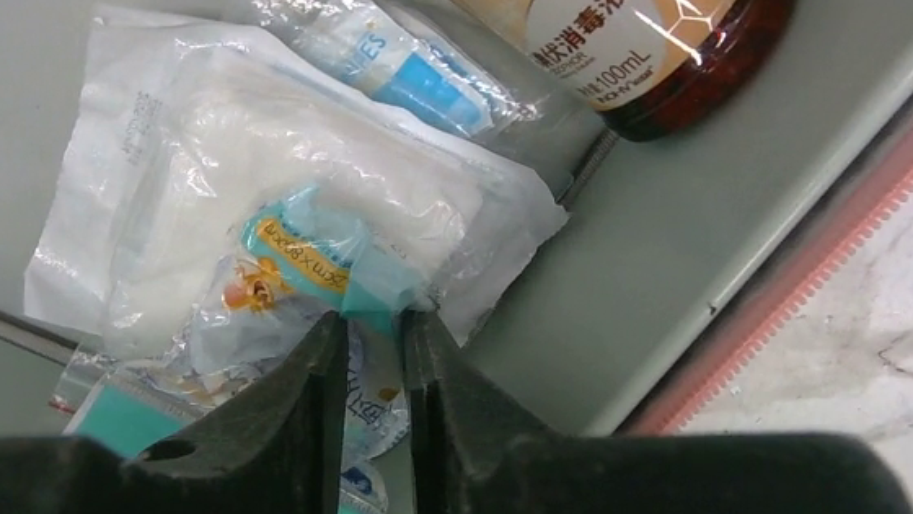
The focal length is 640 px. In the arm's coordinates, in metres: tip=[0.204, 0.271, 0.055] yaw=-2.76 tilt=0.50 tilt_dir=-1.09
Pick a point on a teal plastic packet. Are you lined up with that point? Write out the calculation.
Teal plastic packet: pixel (123, 413)
Spot straight below the gripper: (377, 323)
Error right in the picture: about -0.060 m
Error up in the picture: about -0.020 m
Picture right, in the arm's axes = (cos(yaw), sin(yaw)) = (cos(-2.76), sin(-2.76)) = (-0.928, -0.372)
Picture up, in the arm's axes = (-sin(yaw), cos(yaw)) = (0.372, -0.928)
Move = error right * picture right + error up * picture up = -0.060 * (-0.928, -0.372) + (-0.020) * (0.372, -0.928) = (0.048, 0.041) m
Target = tip + move = (0.204, 0.271) + (0.048, 0.041) = (0.252, 0.312) m
Distance to move = sqrt(0.048^2 + 0.041^2) = 0.063 m
Lined up (within 0.02 m)? 0.063 >= 0.02, so no
